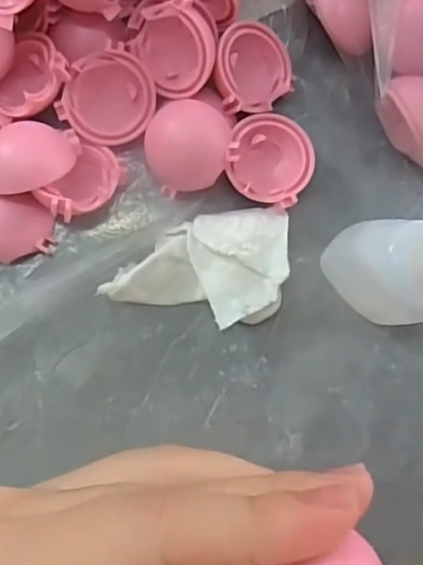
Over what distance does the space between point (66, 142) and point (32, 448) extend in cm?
9.8

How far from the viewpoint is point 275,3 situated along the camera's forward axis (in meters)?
0.210

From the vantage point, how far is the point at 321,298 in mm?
208

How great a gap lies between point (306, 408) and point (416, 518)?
5.2cm

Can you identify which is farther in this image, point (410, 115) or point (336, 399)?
point (336, 399)

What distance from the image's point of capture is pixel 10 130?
180 mm

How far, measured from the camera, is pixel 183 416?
0.659 feet

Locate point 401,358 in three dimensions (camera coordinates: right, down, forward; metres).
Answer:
(0.066, 0.026, 0.211)

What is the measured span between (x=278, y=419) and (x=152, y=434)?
4.2 centimetres

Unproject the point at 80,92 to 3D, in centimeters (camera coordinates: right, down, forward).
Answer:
(-4.3, -6.2, 19.1)

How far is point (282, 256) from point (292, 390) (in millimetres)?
46

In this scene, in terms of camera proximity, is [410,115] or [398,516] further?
[398,516]

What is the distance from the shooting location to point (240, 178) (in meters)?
0.198

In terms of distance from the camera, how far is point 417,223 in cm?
16.6

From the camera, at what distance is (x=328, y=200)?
0.700ft

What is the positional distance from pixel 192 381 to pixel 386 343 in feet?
0.225

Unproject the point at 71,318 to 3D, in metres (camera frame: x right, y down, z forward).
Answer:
(-0.046, 0.012, 0.198)

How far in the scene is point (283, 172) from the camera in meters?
0.204

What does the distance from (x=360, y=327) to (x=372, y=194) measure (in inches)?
1.90

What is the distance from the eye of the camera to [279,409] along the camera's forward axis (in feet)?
0.673
